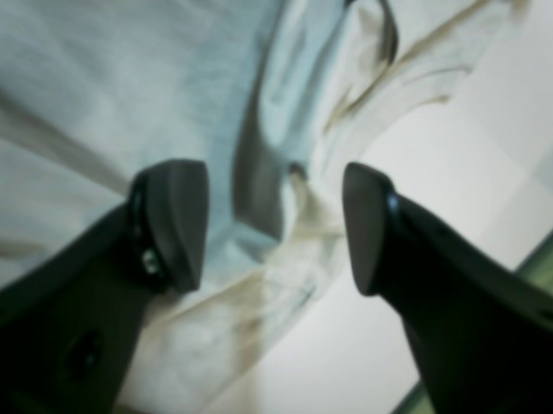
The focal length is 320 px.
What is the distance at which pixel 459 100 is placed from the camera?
0.810 ft

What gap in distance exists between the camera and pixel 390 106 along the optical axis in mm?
220

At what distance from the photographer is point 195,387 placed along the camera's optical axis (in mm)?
215

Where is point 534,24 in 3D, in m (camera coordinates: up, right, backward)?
(0.151, 0.214, -0.260)

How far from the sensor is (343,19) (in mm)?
182

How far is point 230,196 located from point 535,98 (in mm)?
298

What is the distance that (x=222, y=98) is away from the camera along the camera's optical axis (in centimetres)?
17.2

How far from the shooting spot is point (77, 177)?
15.3 centimetres

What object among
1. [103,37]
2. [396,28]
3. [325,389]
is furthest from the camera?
[325,389]

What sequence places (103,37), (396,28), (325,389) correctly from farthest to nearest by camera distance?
(325,389) → (396,28) → (103,37)

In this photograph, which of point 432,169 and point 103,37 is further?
point 432,169

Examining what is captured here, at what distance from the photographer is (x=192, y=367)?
210 millimetres

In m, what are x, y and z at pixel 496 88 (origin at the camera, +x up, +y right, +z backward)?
(0.098, 0.183, -0.262)

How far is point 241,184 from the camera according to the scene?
0.188 metres

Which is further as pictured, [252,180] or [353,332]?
[353,332]

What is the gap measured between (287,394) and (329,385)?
4.4 centimetres

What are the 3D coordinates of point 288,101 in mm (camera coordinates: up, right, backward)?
(61, 7, -183)

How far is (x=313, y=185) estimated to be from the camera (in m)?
0.199

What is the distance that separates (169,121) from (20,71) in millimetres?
64

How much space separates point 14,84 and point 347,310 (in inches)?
9.99

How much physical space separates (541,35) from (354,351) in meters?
0.316

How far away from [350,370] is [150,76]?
0.280 m

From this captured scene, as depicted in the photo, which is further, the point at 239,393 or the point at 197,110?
the point at 239,393
